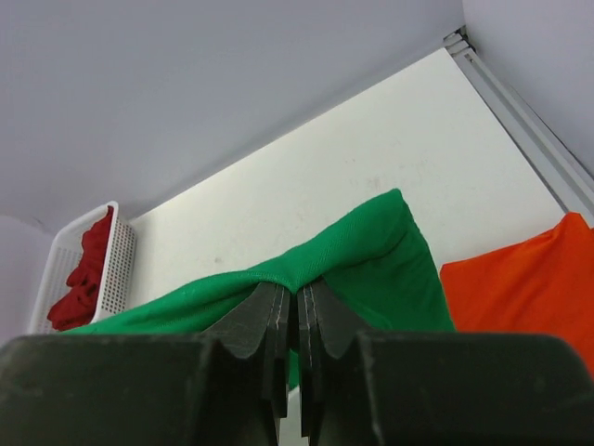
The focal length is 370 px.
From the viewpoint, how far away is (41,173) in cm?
87.3

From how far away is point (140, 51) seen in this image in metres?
0.677

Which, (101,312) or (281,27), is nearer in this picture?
(281,27)

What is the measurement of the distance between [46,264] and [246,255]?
0.611 metres

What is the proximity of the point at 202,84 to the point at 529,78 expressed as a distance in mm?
602

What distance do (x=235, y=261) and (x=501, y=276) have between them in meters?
0.509

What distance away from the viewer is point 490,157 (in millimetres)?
607

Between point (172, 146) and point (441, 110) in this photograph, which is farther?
point (172, 146)

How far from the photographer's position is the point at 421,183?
65.0 cm

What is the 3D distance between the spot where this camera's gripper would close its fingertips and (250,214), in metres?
0.689

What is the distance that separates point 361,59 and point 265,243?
44.5 cm

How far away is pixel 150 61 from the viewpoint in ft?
2.287

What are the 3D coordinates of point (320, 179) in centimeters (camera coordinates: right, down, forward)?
(5.4, -8.8, 77.2)

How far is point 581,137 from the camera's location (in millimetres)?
525

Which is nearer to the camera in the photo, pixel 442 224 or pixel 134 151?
pixel 442 224

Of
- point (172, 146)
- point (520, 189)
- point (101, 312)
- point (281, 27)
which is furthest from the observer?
point (172, 146)

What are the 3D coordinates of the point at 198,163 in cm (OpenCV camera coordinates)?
(-25.0, -14.9, 94.3)

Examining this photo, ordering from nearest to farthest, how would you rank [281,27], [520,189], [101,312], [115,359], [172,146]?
[115,359]
[520,189]
[281,27]
[101,312]
[172,146]

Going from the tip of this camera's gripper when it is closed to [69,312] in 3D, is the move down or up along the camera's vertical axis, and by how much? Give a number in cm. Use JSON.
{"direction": "down", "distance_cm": 19.3}

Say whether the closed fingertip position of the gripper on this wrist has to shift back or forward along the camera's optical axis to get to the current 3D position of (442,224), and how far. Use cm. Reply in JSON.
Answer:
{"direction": "forward", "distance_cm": 44.8}

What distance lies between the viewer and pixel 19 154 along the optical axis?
0.817 meters

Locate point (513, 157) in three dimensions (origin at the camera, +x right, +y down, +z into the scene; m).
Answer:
(0.355, -0.104, 0.588)

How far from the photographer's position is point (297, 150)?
33.33 inches

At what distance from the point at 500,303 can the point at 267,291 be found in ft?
1.465

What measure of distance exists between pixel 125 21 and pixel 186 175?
1.330 ft

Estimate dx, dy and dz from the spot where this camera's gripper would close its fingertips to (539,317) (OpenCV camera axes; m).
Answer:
(0.294, 0.095, 0.281)

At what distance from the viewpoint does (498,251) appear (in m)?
0.499
